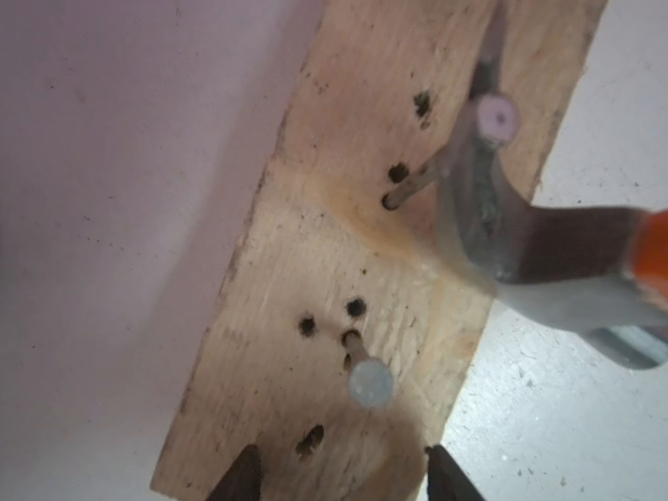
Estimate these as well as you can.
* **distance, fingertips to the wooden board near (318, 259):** 5.7 cm.
